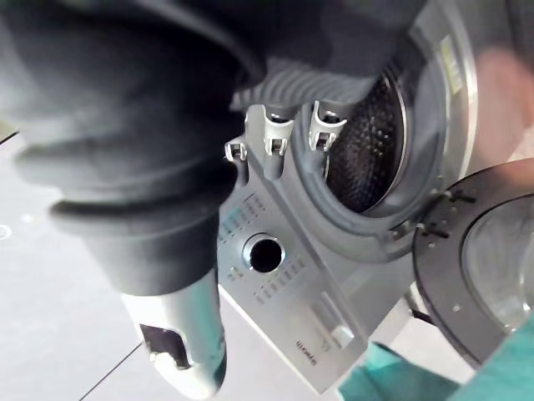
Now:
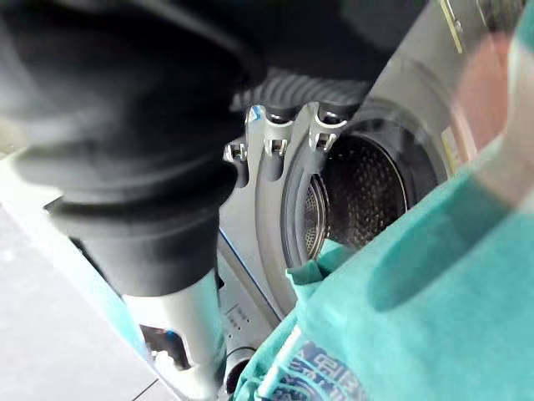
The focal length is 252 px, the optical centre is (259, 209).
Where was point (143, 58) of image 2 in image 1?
on the gripper
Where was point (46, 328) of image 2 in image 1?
hidden
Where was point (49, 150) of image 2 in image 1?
on the gripper
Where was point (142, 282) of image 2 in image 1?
on the gripper
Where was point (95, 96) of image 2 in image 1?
on the gripper
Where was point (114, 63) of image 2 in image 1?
on the gripper
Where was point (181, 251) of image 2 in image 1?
on the gripper
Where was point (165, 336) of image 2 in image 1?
on the gripper
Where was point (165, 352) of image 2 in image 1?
on the gripper
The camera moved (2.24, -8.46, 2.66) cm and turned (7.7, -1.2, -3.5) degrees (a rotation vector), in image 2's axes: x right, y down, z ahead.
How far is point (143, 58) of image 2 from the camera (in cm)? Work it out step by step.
In image 1: it moves with the camera, so can't triangulate
Depth by eye ≈ 4.0 cm
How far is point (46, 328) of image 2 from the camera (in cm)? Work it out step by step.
In image 1: hidden, so can't triangulate
Depth by eye ≈ 26.2 cm
